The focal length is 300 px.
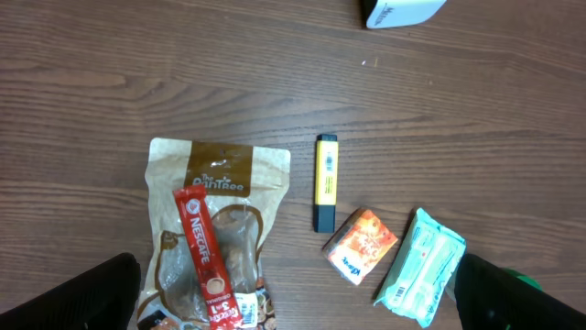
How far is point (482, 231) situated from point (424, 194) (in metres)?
0.102

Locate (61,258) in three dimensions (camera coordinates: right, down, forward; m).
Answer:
(-0.249, 0.100, 0.316)

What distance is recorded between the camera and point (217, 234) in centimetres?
31.7

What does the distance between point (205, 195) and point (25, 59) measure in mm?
237

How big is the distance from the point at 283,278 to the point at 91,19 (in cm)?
36.2

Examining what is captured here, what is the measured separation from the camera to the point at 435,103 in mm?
391

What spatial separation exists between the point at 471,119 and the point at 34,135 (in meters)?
0.522

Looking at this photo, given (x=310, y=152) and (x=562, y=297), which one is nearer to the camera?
(x=310, y=152)

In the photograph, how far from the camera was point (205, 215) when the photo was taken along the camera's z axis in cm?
30.7

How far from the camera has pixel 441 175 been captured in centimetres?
39.2

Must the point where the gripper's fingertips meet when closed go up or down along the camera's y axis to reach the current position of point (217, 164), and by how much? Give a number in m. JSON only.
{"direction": "up", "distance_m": 0.035}

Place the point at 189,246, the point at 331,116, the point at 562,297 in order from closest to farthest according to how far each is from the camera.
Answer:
the point at 189,246, the point at 331,116, the point at 562,297

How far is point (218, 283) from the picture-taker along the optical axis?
0.304m

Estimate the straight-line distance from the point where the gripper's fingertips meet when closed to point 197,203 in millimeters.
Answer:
233

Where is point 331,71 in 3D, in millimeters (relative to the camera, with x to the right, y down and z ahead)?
(47, -115, 366)

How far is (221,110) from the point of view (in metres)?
0.343

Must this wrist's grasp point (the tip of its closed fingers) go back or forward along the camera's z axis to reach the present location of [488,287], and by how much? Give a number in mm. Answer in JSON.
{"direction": "back", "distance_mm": 19}

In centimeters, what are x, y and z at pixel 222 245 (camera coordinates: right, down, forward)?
(-7.6, 8.5, 31.6)

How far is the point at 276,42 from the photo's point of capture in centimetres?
35.4

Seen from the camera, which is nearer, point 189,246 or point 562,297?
point 189,246

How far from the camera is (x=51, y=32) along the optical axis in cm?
31.3

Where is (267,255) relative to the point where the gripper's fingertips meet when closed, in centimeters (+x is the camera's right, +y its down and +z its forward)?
(-3.0, 7.3, 25.9)

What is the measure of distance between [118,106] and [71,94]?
4.8 cm

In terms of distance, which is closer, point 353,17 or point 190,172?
point 190,172

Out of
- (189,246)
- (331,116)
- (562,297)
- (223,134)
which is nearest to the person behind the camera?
(189,246)

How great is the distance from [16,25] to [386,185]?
1.467ft

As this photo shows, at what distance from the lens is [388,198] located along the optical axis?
380 mm
